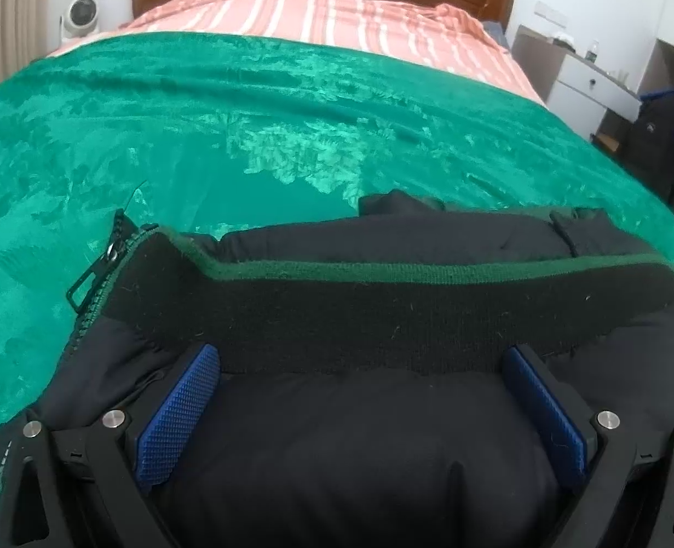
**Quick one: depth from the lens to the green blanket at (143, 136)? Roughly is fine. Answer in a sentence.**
Measured from the camera, the green blanket at (143, 136) is 27 centimetres away.

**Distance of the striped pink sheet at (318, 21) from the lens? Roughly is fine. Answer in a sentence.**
Seen from the camera, the striped pink sheet at (318, 21) lies at a depth of 88 centimetres.

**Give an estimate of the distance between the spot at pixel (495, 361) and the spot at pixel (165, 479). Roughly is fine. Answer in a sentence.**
In the real scene, the spot at pixel (495, 361) and the spot at pixel (165, 479) are separated by 11 centimetres, point to point.

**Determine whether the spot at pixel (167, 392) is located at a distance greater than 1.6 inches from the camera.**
yes

